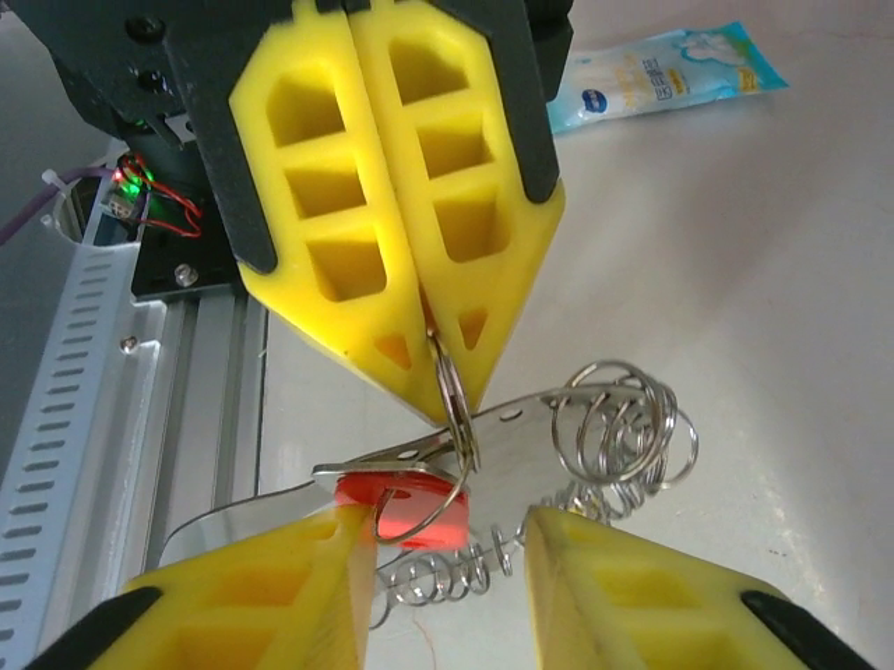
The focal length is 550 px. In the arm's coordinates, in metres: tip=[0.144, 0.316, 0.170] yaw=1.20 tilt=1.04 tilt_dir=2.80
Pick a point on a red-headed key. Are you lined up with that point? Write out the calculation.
Red-headed key: pixel (402, 505)
Where the gripper would land if lowered vertically: (454, 547)
Offset right in the picture ≈ -0.010 m
Offset up in the picture ≈ 0.006 m
Picture right, in the arm's axes = (cos(yaw), sin(yaw)) = (cos(1.20), sin(1.20)) = (0.362, 0.932)
Picture up, in the arm's axes = (-sin(yaw), cos(yaw)) = (-0.932, 0.362)
Move = offset right * picture right + offset up * picture up = -0.010 * (0.362, 0.932) + 0.006 * (-0.932, 0.362) = (-0.009, -0.007) m
Target = tip + move = (0.144, 0.316) + (-0.009, -0.007) = (0.135, 0.309) m
Length of the move = sqrt((-0.009)^2 + (-0.007)^2) = 0.011 m
Lined up (within 0.02 m)? 0.011 < 0.02, so yes
